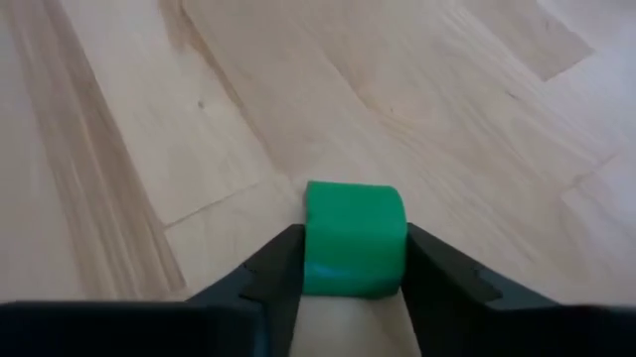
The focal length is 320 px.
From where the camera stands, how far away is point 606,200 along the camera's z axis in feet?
0.43

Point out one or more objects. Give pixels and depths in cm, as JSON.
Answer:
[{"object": "small green block", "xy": [354, 236], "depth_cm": 9.4}]

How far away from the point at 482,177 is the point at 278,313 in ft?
0.33

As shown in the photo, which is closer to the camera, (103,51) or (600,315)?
(600,315)

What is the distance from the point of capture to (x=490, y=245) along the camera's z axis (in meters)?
0.12

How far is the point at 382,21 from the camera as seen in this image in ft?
0.53

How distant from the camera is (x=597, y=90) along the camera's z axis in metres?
0.16

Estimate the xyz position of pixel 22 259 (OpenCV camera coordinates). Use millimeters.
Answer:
(-89, 24, 96)

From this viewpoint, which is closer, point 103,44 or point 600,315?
point 600,315

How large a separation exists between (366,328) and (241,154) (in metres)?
0.07

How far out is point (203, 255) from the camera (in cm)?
10.3

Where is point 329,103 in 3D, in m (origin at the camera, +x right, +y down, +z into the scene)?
(0.004, -0.032, 0.135)

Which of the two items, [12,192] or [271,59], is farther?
[271,59]

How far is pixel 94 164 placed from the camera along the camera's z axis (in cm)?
11.1

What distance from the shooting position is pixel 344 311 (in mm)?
101

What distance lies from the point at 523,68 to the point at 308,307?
154mm

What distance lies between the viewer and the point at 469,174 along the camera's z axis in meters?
0.13

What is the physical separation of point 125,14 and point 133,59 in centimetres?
2.7
